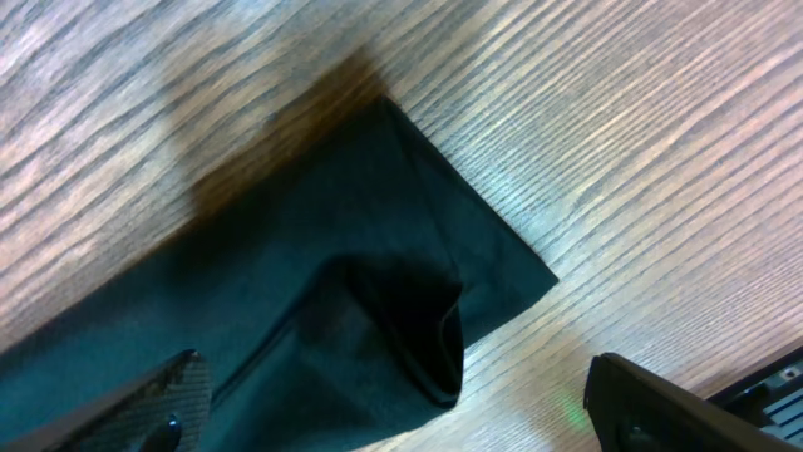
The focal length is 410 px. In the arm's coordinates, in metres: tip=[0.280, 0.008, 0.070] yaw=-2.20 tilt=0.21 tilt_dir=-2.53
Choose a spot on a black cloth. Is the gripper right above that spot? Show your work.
Black cloth: at (346, 276)
Where the gripper would land: (361, 227)
Error right in the image ≈ -0.007 m
Error up in the image ≈ -0.023 m
Image right, in the arm's axes = (cos(yaw), sin(yaw)) = (cos(-2.20), sin(-2.20)) = (-0.589, -0.808)
Image up, in the arm's axes = (-sin(yaw), cos(yaw)) = (0.808, -0.589)
Move = error right · image right + error up · image up = -0.007 · (-0.589, -0.808) + (-0.023) · (0.808, -0.589) = (-0.014, 0.019) m
Goal = tip + move = (0.280, 0.008) + (-0.014, 0.019) = (0.266, 0.027) m
Distance to move = √((-0.014)² + 0.019²) = 0.024 m
Lined up (within 0.02 m)? 0.024 ≥ 0.02, so no
